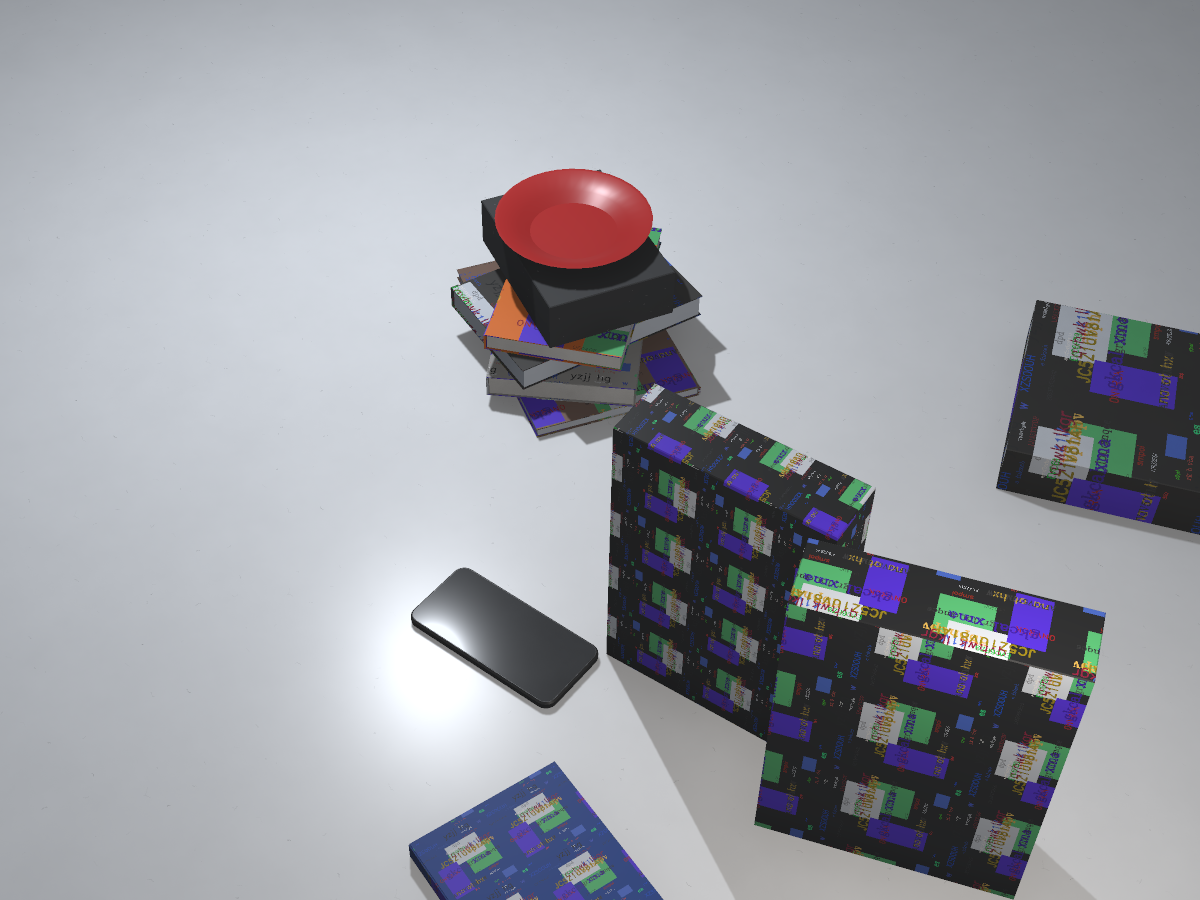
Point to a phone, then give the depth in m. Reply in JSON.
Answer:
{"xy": [505, 637], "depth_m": 1.409}

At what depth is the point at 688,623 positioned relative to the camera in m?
1.313

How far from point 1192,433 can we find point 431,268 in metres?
0.742

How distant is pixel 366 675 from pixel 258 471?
251 millimetres

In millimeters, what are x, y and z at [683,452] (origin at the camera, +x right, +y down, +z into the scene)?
(58, 2, 1202)

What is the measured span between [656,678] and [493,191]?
65.1cm

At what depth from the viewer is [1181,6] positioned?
2.093 metres

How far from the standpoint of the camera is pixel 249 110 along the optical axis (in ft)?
6.289

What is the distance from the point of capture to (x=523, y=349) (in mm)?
1565

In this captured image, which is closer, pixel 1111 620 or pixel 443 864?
pixel 443 864

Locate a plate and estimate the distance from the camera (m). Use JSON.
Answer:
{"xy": [573, 218], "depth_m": 1.592}

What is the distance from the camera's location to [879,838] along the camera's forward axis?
126.0cm

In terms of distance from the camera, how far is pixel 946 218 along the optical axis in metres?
1.805

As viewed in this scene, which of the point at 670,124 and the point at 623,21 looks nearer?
the point at 670,124

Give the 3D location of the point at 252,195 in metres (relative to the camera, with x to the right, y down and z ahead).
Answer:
(-0.364, -0.267, 1.813)

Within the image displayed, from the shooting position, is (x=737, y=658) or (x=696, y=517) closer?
(x=696, y=517)

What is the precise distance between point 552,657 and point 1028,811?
0.402 metres

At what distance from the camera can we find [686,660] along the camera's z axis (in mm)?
1346

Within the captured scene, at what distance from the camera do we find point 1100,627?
3.599 ft
